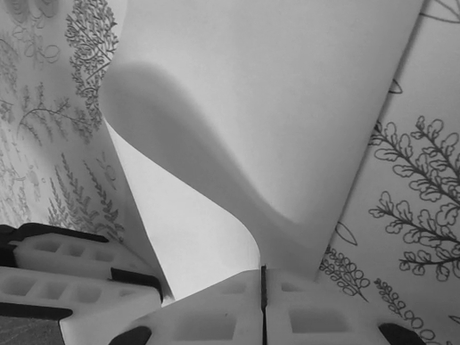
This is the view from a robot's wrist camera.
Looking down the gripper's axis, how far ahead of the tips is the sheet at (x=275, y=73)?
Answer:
Roughly 1.2 cm
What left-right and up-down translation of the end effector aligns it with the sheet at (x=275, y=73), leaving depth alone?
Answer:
0.3 cm to the right, 5.4 cm up
